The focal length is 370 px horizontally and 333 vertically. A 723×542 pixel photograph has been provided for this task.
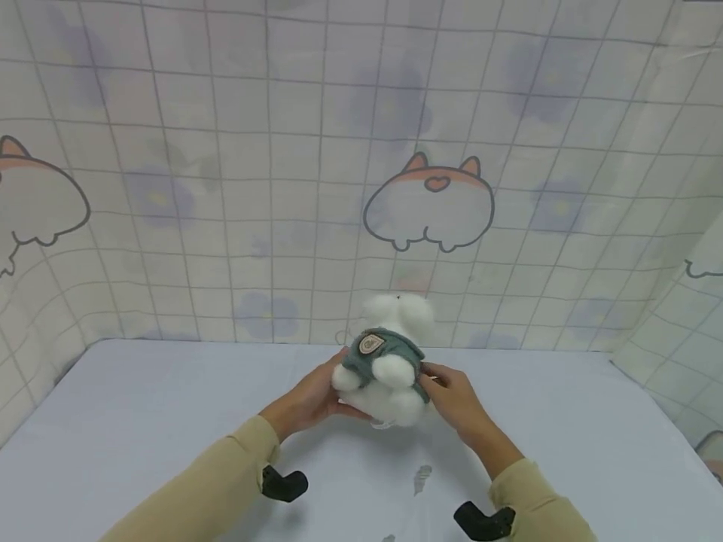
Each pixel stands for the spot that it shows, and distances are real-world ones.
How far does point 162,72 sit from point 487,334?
686 mm

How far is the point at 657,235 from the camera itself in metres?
0.596

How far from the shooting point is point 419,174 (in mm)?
553

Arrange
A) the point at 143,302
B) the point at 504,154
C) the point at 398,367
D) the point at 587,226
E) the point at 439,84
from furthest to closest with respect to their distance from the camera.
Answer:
the point at 143,302 > the point at 587,226 > the point at 504,154 > the point at 439,84 > the point at 398,367

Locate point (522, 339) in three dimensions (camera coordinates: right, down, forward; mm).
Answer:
(318, 149, 727)

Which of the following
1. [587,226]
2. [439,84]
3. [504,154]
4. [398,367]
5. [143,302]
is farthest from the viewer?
[143,302]

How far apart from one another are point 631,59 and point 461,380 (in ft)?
1.646

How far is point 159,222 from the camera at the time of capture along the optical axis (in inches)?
23.04

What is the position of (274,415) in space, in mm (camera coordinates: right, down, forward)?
(-102, 191, 447)

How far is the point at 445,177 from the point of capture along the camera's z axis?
1.814 feet

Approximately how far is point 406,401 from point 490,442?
106mm

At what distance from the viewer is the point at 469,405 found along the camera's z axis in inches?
17.91

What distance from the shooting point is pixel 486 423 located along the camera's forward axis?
43.9cm

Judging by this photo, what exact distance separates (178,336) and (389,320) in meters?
0.431

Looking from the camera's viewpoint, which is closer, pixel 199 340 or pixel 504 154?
pixel 504 154

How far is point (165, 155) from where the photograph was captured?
0.517 metres

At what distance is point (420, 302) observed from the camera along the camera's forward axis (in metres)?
0.550

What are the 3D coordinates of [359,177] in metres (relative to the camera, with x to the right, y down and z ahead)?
(-0.002, -0.153, 0.551)

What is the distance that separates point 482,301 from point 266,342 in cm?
41.7

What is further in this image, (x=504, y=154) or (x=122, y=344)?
(x=122, y=344)

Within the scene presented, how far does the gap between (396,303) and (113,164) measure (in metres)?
0.445

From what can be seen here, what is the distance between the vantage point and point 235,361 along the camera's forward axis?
0.688 m

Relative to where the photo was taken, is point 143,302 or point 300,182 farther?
point 143,302
